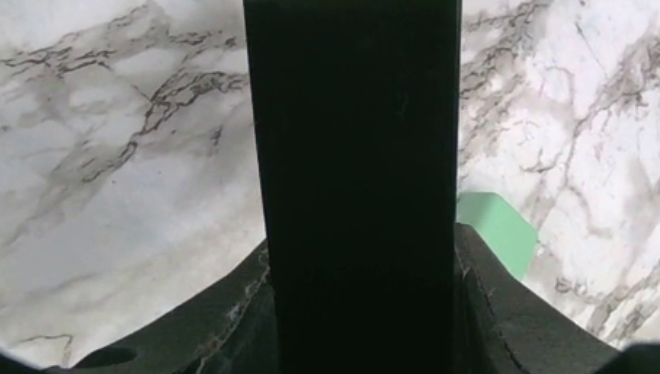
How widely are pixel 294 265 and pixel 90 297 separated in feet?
0.465

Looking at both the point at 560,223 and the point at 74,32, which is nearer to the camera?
the point at 74,32

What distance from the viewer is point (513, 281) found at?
0.338 feet

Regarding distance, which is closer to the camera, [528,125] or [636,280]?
[528,125]

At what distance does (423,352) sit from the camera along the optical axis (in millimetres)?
109

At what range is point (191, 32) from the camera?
0.776 feet

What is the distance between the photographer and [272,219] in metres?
0.100

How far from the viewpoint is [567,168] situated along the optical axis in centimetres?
34.9

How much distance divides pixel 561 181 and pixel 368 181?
280 mm

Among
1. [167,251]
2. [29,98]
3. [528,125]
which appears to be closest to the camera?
[29,98]

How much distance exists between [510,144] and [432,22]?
0.252 metres

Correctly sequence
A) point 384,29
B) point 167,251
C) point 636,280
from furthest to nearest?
point 636,280
point 167,251
point 384,29

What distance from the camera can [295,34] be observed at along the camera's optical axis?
8.8cm

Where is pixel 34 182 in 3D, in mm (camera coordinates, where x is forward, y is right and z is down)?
(213, -93, -2)

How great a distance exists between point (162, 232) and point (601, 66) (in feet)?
0.901

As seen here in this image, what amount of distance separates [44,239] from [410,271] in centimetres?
15.3

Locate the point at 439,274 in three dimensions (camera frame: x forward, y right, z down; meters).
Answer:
(0.103, 0.018, 0.014)

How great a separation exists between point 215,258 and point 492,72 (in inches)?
6.63

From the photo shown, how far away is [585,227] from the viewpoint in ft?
1.177

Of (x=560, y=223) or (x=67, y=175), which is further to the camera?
(x=560, y=223)

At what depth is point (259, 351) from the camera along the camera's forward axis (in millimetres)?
91

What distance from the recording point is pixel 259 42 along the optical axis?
0.089m

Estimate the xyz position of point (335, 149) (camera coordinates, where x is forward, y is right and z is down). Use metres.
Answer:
(0.095, 0.001, -0.006)
